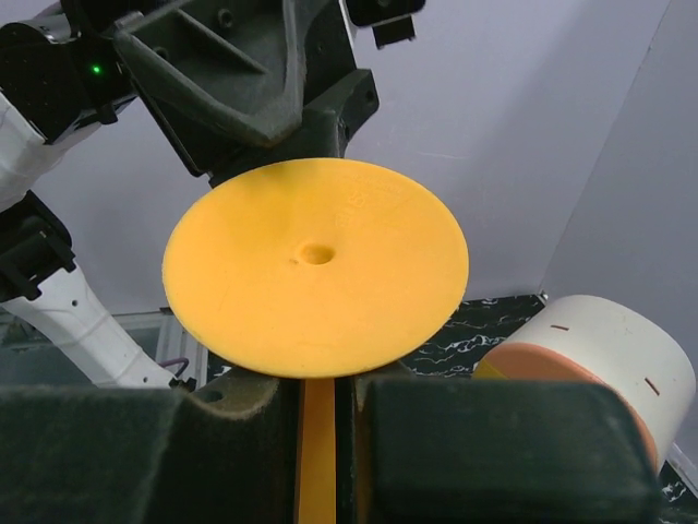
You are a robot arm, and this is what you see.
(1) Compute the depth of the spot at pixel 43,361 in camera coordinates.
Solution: 0.713 m
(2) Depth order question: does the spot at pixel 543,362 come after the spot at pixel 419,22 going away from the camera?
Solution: no
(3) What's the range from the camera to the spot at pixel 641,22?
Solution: 0.659 m
